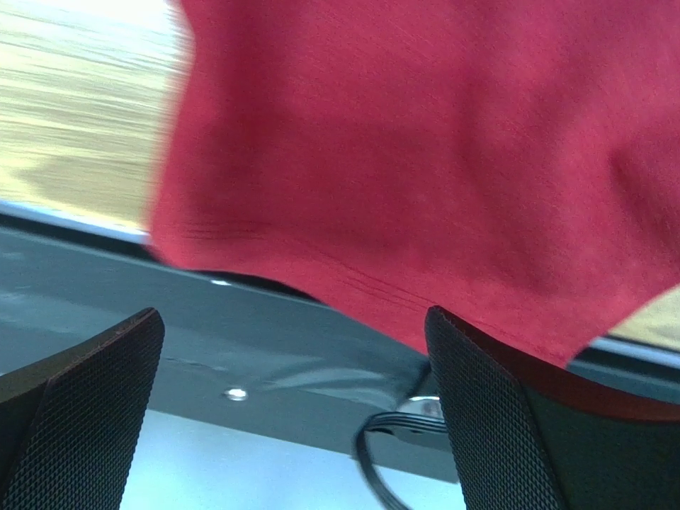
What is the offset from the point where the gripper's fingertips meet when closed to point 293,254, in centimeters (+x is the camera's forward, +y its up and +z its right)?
(2.8, 2.1, -0.3)

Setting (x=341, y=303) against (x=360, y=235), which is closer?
(x=360, y=235)

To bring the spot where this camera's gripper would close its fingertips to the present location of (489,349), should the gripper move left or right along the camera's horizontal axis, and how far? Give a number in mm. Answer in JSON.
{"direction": "right", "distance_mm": 49}

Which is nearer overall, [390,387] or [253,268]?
[253,268]

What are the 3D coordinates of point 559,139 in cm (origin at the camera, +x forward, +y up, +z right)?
(13.4, 3.2, 6.1)

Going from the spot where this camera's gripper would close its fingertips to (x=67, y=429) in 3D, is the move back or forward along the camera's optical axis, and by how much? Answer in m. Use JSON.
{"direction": "back", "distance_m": 0.060}

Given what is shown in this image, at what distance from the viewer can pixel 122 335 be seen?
116mm

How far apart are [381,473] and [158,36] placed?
25.7cm

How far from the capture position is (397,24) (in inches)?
4.63

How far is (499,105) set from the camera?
12.9 centimetres

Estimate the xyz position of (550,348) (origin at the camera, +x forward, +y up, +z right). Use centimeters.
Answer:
(19.0, -3.7, 8.3)

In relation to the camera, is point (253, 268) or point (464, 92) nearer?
point (464, 92)

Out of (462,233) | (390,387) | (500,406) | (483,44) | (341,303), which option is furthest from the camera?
(390,387)

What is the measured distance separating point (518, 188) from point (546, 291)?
0.155 ft

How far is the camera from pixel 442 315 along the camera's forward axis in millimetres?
137

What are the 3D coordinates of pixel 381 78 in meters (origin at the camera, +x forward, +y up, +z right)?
(0.127, 0.048, 0.011)

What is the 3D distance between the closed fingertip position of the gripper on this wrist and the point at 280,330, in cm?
6.1

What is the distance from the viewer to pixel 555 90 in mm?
125

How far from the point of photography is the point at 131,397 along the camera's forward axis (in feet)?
0.39

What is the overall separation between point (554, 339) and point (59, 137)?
0.646 ft

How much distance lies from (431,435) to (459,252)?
0.394ft

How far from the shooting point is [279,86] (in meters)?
0.13

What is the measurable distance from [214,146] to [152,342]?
0.210 feet

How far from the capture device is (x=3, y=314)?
224 millimetres

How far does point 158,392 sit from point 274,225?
14.1 cm

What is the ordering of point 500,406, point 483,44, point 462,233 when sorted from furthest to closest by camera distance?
point 462,233
point 483,44
point 500,406

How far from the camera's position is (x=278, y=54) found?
4.91 inches
